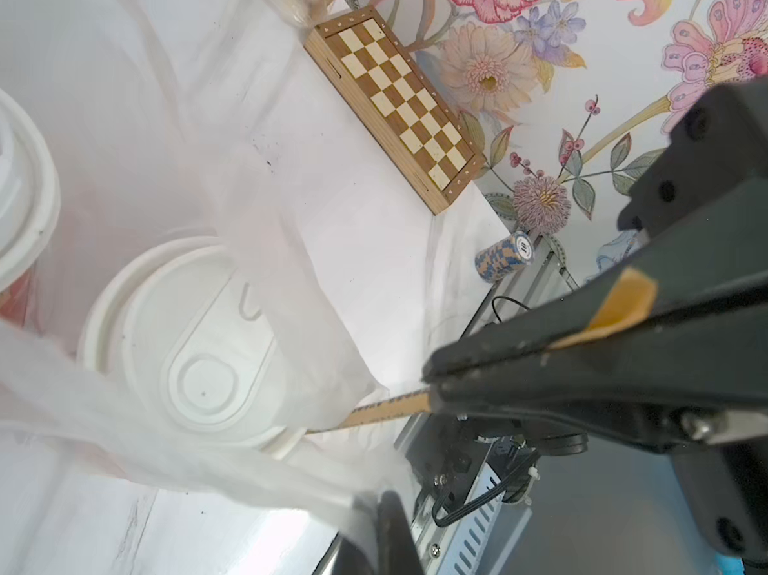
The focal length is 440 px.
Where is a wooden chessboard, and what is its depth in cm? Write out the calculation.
Pixel: (412, 123)
Endpoints: (333, 19), (463, 187)
Size in pixels = sqrt((463 - 333)^2 + (187 - 19)^2) = 212 px
Physical size ≈ 23.8 cm
Depth = focal length * physical size / size in pixels = 440 * 23.8 / 212 = 49.4 cm
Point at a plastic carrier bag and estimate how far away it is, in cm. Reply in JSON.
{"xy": [17, 271], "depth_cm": 11.6}
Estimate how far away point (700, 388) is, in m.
0.078
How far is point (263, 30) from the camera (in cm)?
46.9
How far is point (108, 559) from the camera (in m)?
0.255
